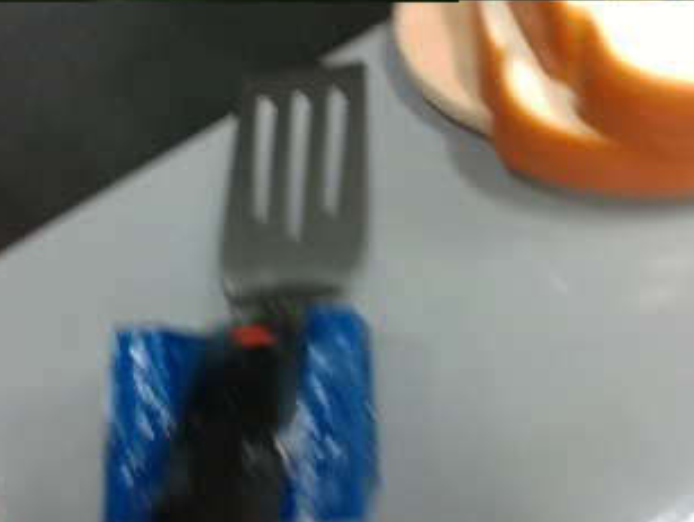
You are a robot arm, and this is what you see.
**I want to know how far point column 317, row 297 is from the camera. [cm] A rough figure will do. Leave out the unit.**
19

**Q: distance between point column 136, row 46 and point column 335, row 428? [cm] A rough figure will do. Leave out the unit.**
32

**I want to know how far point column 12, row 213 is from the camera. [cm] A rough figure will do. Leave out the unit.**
44

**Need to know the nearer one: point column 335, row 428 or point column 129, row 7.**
point column 335, row 428

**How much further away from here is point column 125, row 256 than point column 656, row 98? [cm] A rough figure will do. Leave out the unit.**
6

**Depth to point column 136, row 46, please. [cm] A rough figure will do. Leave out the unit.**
39

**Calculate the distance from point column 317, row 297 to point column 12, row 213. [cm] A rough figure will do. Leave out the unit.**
33

